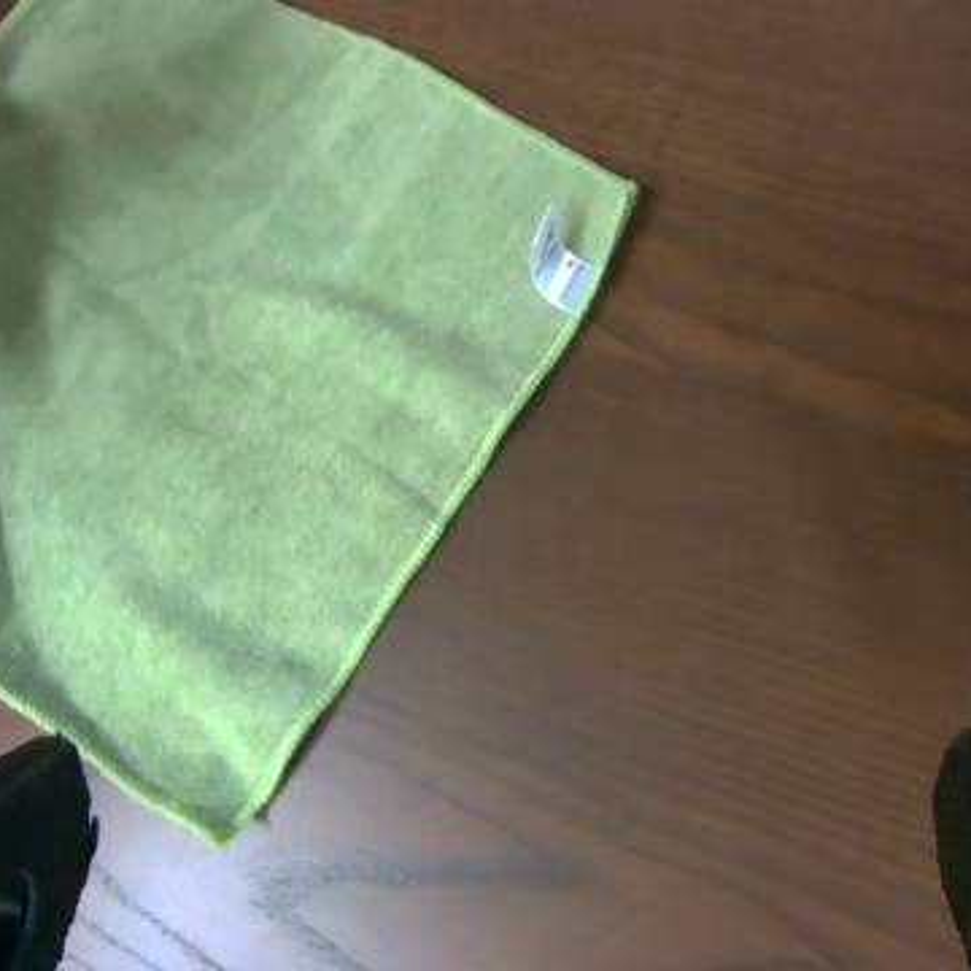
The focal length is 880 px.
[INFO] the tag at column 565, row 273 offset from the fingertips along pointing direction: 0.27 meters.
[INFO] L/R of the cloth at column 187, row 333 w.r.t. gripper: Left.
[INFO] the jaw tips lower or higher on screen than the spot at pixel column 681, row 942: Higher.
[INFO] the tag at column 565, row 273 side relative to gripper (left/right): Right.
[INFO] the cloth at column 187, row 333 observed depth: 0.36 meters.
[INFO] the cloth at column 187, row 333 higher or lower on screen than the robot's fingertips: Higher.
